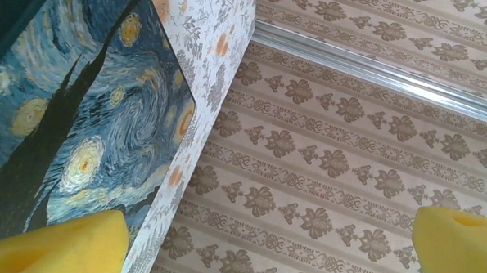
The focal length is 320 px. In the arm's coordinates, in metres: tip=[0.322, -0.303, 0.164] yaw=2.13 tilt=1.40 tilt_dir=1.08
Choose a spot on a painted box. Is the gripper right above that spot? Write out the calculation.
Painted box: at (90, 98)
Going straight down, the gripper lands at: (45, 143)
Offset right in the image ≈ 0.015 m
Offset up in the image ≈ -0.013 m (as if seen from straight overhead; perspective puts the point's pixel above the landing spot)
Image right, in the arm's axes = (cos(yaw), sin(yaw)) = (cos(2.13), sin(2.13)) = (-0.531, 0.848)
Image up, in the arm's axes = (-sin(yaw), cos(yaw)) = (-0.848, -0.531)
Move = offset right × image right + offset up × image up = 0.015 × (-0.531, 0.848) + (-0.013) × (-0.848, -0.531) = (0.003, 0.020) m
Goal = tip + move = (0.322, -0.303) + (0.003, 0.020) = (0.325, -0.283) m
Distance to move = √(0.003² + 0.020²) = 0.02022 m
Lined up (within 0.02 m)? 0.02022 ≥ 0.02, so no
